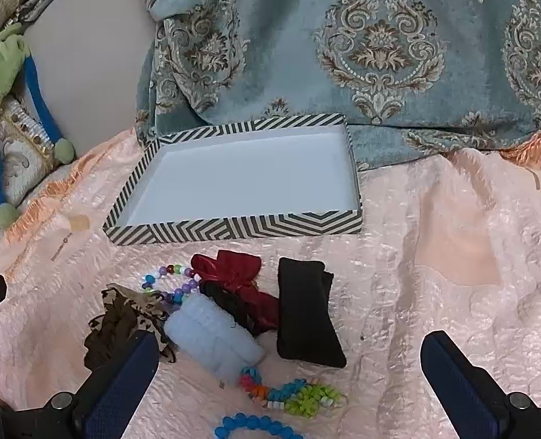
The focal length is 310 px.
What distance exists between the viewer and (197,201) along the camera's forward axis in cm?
42.8

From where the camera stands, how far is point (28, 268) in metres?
0.391

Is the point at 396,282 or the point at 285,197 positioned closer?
the point at 396,282

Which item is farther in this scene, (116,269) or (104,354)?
(116,269)

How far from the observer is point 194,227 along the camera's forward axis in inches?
13.87

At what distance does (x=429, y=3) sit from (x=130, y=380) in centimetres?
56.5

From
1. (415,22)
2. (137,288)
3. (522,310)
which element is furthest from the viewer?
(415,22)

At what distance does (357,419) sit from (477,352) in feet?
0.390

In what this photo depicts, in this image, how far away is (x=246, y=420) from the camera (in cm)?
19.4

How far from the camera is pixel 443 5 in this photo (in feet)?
1.130

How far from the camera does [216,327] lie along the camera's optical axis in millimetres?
233

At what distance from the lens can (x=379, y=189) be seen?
38.9 cm

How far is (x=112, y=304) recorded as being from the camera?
0.293 metres

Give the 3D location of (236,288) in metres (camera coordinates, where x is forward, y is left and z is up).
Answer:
(0.266, 0.030, -0.060)

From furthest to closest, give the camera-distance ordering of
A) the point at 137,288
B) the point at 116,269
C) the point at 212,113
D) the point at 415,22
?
the point at 212,113
the point at 415,22
the point at 116,269
the point at 137,288

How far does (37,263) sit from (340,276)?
1.501ft

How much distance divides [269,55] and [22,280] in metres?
0.554

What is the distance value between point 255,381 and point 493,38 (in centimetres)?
57.9

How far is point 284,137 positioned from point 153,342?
448 millimetres

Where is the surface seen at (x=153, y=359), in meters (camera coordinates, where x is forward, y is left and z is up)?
(0.097, 0.043, -0.049)

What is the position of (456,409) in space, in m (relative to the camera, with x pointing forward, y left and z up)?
(0.066, -0.054, -0.055)

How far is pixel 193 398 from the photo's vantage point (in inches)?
8.60
